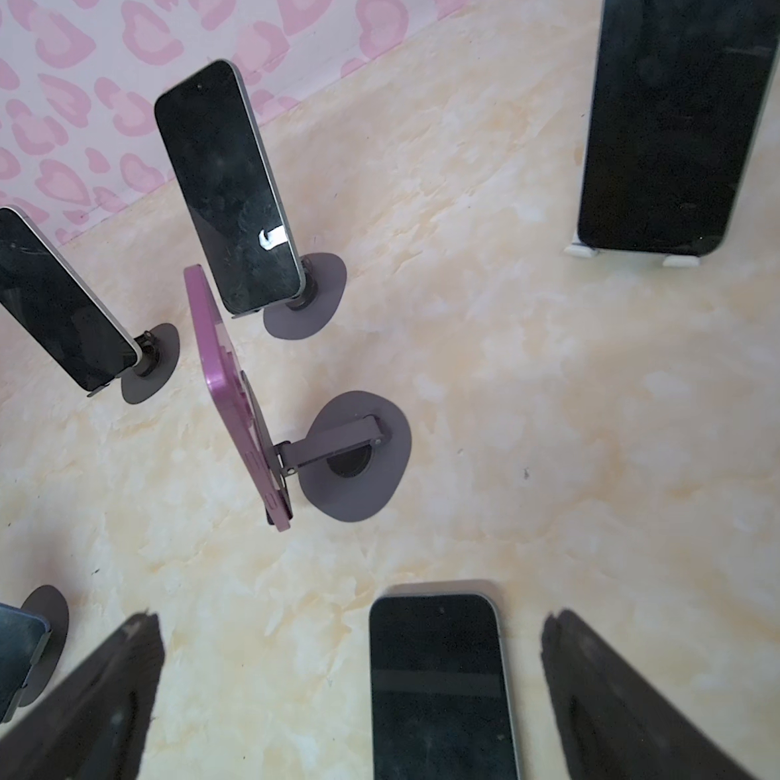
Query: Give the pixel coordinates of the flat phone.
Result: column 438, row 686
